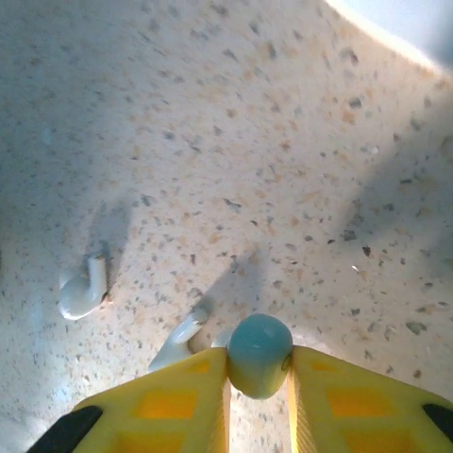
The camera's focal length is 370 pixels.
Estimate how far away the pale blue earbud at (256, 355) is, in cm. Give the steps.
True size ≈ 2.0 cm
Opposite edges: (246, 396), (268, 315)
Size in the image = √((268 - 246)² + (396 - 315)²) = 84 px
Depth = focal length × true size / size in the image = 370 × 2.0 / 84 = 8.8 cm
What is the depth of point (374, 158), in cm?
8.6
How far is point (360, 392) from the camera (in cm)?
7.0
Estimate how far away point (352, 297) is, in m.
0.095
